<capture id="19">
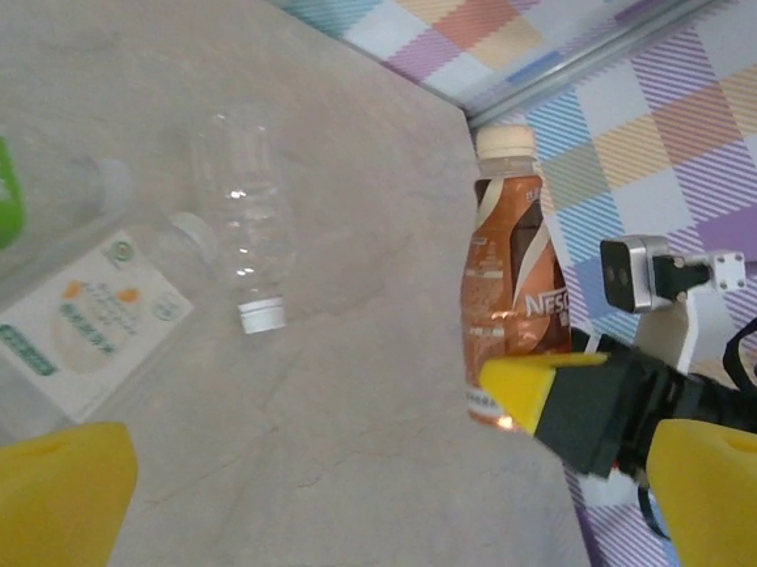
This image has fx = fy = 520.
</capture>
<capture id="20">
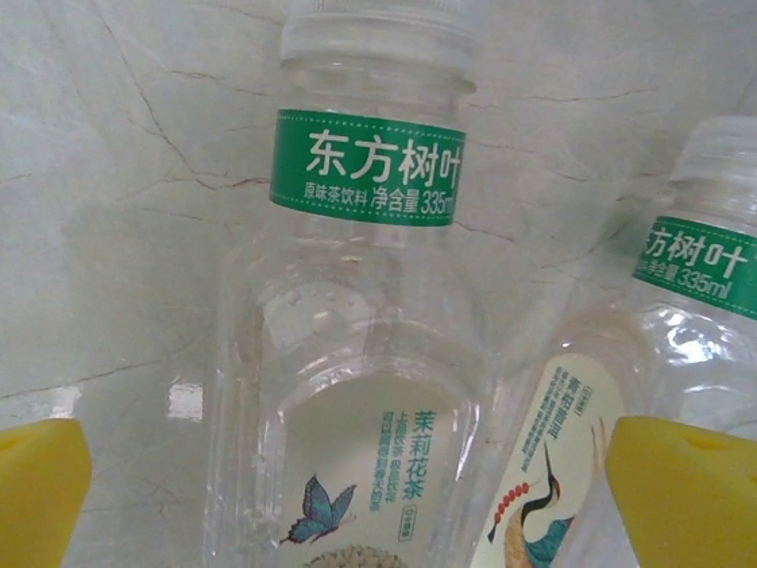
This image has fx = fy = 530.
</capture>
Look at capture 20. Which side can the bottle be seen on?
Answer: right
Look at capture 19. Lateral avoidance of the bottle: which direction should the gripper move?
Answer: left
